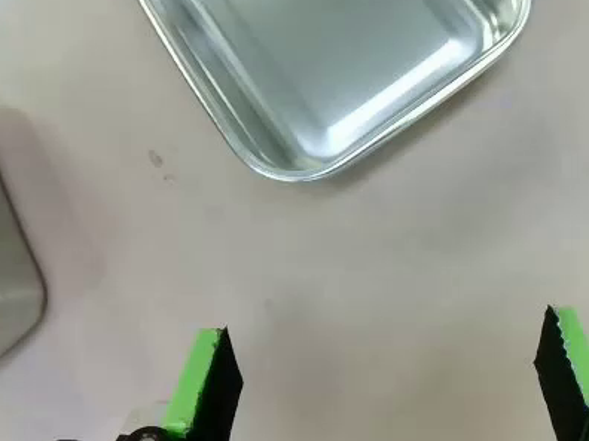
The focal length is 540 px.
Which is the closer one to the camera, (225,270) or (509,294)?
(509,294)

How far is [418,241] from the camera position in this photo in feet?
0.759

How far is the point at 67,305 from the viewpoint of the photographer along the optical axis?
10.95 inches

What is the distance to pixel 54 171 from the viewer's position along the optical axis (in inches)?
11.08

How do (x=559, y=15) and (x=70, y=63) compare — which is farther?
(x=70, y=63)

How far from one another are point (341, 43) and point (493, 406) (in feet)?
0.587

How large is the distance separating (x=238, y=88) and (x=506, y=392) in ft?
0.602

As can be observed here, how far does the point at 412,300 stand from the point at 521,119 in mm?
94

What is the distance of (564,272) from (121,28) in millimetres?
255

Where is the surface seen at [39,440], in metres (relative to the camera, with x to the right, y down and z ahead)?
(-0.156, 0.134, 0.285)

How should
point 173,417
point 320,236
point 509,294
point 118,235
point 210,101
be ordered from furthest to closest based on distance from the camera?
point 118,235
point 320,236
point 509,294
point 210,101
point 173,417

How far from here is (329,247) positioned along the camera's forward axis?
24.2 centimetres

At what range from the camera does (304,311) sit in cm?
24.4

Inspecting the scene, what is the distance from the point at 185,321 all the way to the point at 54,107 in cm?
14.2

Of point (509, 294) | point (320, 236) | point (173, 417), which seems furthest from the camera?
point (320, 236)

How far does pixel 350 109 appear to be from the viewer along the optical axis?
23.6 cm

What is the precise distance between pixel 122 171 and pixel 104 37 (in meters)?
0.077

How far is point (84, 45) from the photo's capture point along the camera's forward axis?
0.279 meters

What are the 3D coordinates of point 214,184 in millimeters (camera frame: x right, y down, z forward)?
(-38, -17, 256)

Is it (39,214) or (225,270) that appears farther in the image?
(39,214)

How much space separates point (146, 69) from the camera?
0.878 ft

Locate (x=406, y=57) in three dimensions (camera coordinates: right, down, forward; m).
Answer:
(0.049, -0.072, 0.228)

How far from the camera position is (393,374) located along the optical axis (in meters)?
0.233
